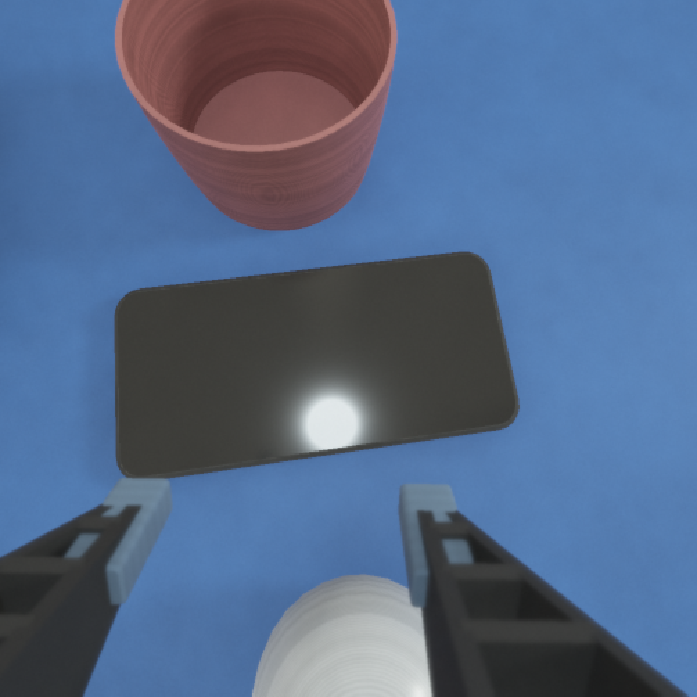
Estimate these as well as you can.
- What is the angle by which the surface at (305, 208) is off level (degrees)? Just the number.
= 84
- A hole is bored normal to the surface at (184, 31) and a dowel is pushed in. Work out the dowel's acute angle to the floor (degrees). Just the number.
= 3
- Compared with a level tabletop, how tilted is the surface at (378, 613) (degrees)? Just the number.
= 62
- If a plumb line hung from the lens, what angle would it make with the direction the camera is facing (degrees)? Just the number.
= 10
